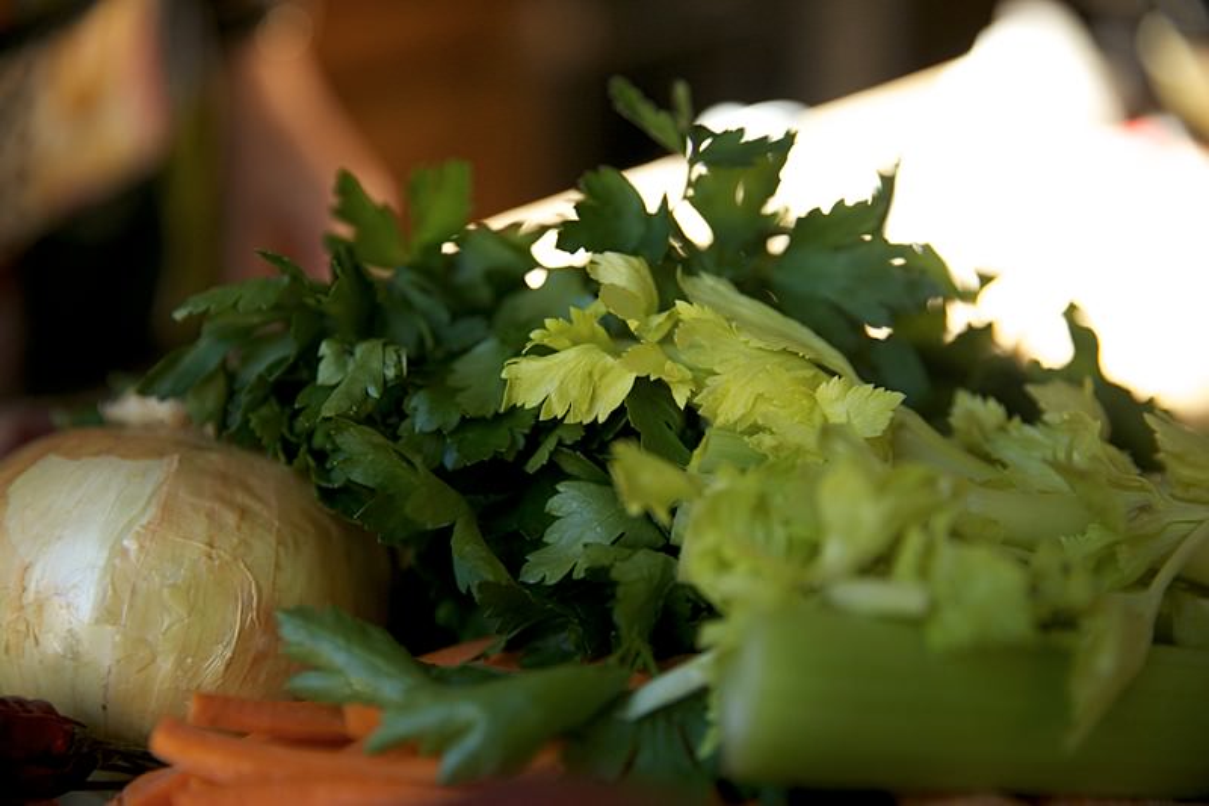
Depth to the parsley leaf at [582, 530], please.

52.3 centimetres

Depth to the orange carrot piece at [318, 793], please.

45.2 centimetres

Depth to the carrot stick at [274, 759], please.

46.6 centimetres

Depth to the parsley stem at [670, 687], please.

46.6 centimetres

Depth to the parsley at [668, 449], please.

52.7 centimetres

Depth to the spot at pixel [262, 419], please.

56.9 centimetres

